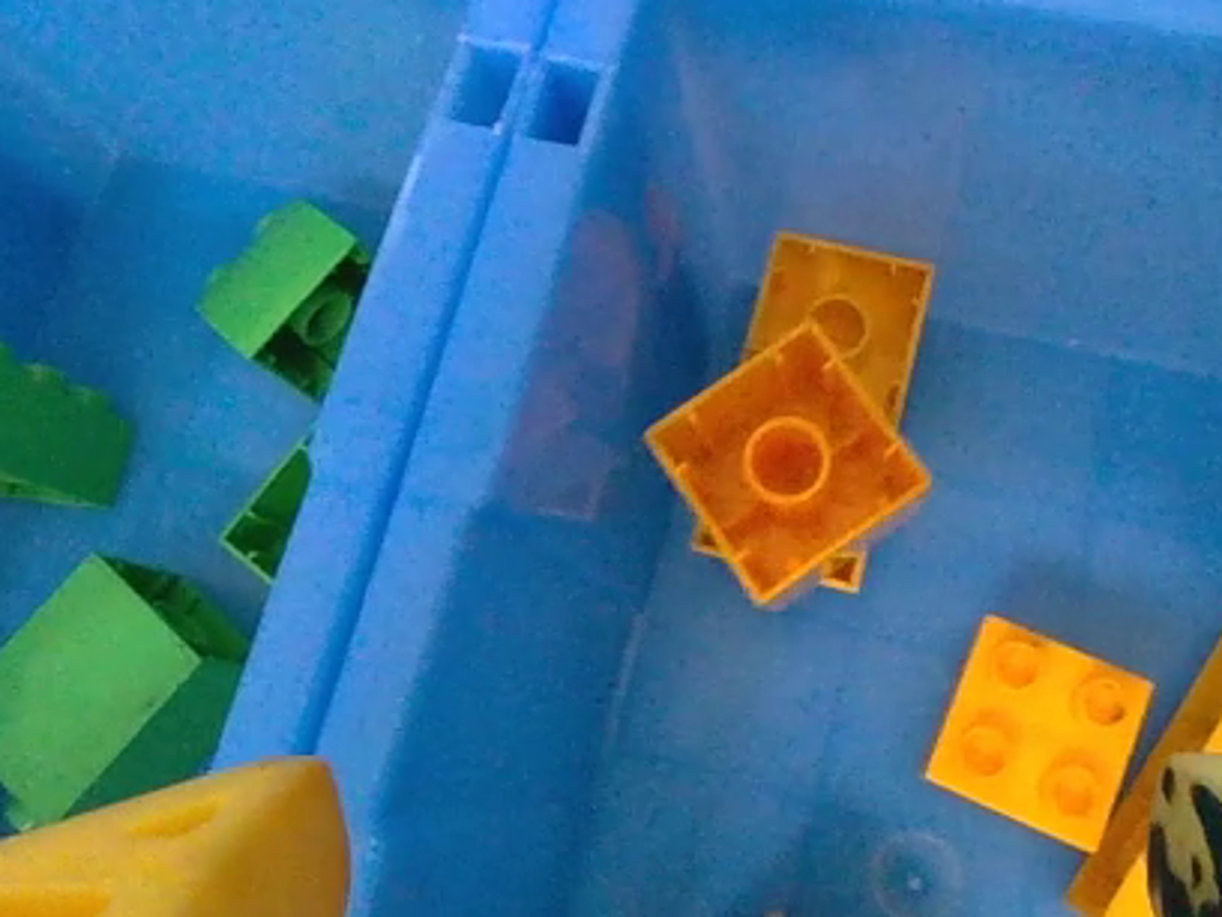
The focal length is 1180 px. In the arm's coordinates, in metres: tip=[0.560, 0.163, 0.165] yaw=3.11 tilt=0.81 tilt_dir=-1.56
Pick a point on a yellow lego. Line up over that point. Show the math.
Yellow lego: at (1043, 723)
Spot straight below the gripper: (777, 812)
Offset right in the image ≈ 0.048 m
Offset up in the image ≈ 0.015 m
Image right, in the arm's axes = (cos(yaw), sin(yaw)) = (cos(3.11), sin(3.11)) = (-1.000, 0.032)
Image up, in the arm's axes = (-sin(yaw), cos(yaw)) = (-0.032, -1.000)
Move = offset right · image right + offset up · image up = 0.048 · (-1.000, 0.032) + 0.015 · (-0.032, -1.000) = (-0.048, -0.013) m
Goal = tip + move = (0.560, 0.163) + (-0.048, -0.013) = (0.512, 0.150) m
Distance to move = √((-0.048)² + (-0.013)²) = 0.050 m
Lined up already (within 0.02 m)? 0.050 ≥ 0.02, so no
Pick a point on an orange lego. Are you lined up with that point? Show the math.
Orange lego: at (783, 454)
Spot straight below the gripper: (777, 812)
Offset right in the image ≈ 0.003 m
Offset up in the image ≈ 0.050 m
Image right, in the arm's axes = (cos(yaw), sin(yaw)) = (cos(3.11), sin(3.11)) = (-1.000, 0.032)
Image up, in the arm's axes = (-sin(yaw), cos(yaw)) = (-0.032, -1.000)
Move = offset right · image right + offset up · image up = 0.003 · (-1.000, 0.032) + 0.050 · (-0.032, -1.000) = (-0.005, -0.050) m
Goal = tip + move = (0.560, 0.163) + (-0.005, -0.050) = (0.555, 0.113) m
Distance to move = √((-0.005)² + (-0.050)²) = 0.050 m
Lined up (within 0.02 m)? 0.050 ≥ 0.02, so no
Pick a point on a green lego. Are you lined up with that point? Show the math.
Green lego: at (103, 699)
Spot straight below the gripper: (777, 812)
Offset right in the image ≈ -0.120 m
Offset up in the image ≈ 0.020 m
Image right, in the arm's axes = (cos(yaw), sin(yaw)) = (cos(3.11), sin(3.11)) = (-1.000, 0.032)
Image up, in the arm's axes = (-sin(yaw), cos(yaw)) = (-0.032, -1.000)
Move = offset right · image right + offset up · image up = -0.120 · (-1.000, 0.032) + 0.020 · (-0.032, -1.000) = (0.119, -0.024) m
Goal = tip + move = (0.560, 0.163) + (0.119, -0.024) = (0.679, 0.139) m
Distance to move = √(0.119² + (-0.024)²) = 0.121 m
Lined up (within 0.02 m)? 0.121 ≥ 0.02, so no
